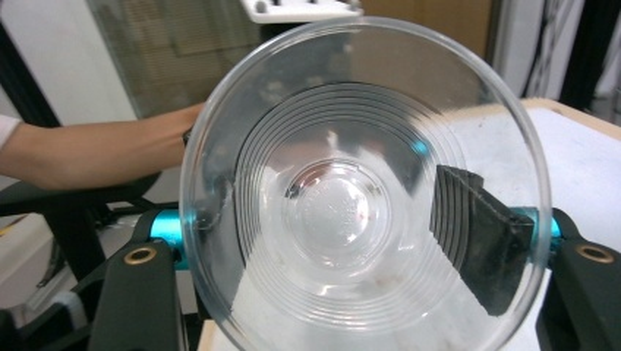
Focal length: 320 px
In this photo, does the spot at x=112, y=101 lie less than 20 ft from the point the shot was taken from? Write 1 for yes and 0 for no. 1
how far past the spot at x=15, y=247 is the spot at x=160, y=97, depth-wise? 2.9 ft.
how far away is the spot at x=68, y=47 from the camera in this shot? 6.4 ft.
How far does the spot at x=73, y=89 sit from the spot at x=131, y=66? 1.4 ft.
